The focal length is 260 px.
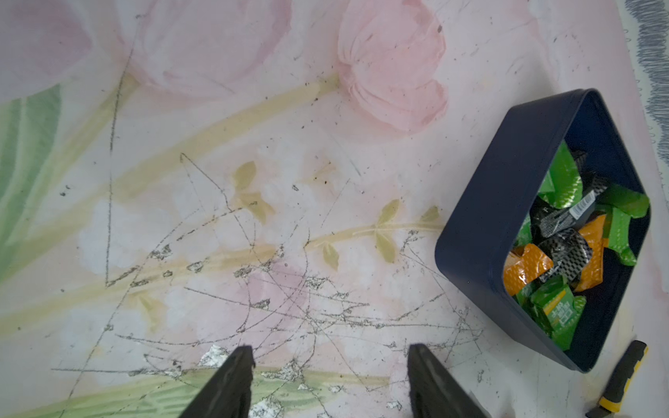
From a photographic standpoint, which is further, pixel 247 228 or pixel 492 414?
pixel 492 414

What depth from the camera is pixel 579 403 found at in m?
0.37

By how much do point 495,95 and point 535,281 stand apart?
177 mm

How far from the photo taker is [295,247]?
18.5cm

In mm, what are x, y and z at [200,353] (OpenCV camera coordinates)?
(-84, 85, 163)

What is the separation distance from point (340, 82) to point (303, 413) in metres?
0.23

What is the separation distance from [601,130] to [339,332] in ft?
0.96

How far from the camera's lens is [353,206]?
0.20 metres

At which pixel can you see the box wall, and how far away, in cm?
[484,226], 21.2 cm

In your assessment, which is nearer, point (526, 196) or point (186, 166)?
point (186, 166)

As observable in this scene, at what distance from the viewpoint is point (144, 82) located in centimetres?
14.3

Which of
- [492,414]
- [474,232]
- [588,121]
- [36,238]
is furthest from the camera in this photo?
[492,414]

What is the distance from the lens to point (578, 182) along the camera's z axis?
0.794ft

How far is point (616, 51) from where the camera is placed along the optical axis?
348 millimetres

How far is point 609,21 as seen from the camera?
1.103ft

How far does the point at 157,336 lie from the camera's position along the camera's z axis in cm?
15.3

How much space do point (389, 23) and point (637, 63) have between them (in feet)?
1.47

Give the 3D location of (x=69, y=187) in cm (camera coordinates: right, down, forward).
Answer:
(-13.6, -1.0, 13.3)
